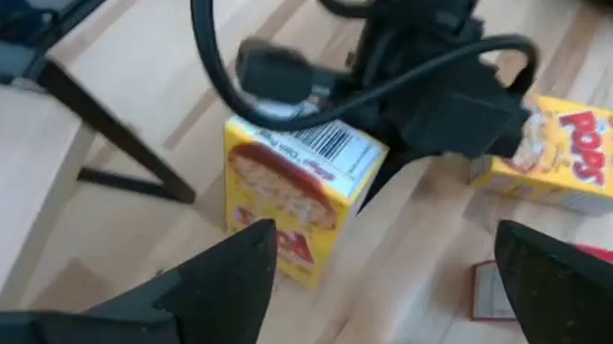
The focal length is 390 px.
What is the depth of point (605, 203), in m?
0.296
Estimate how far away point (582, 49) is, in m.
0.374
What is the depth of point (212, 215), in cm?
29.4
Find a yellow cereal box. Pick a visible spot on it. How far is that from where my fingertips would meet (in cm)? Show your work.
Where the fingertips would meet: pixel (390, 237), depth: about 10.9 cm
Yellow cereal box: pixel (572, 169), depth: about 28.6 cm
Ahead = object depth - fingertip depth = 28.6 - 10.9 = 17.7 cm
Right of the fingertips: about 15.3 cm
Down from the fingertips: about -1.9 cm
Straight-line distance = sqrt(ahead^2 + right^2 + down^2) = sqrt(17.7^2 + 15.3^2 + (-1.9)^2) = 23.5 cm
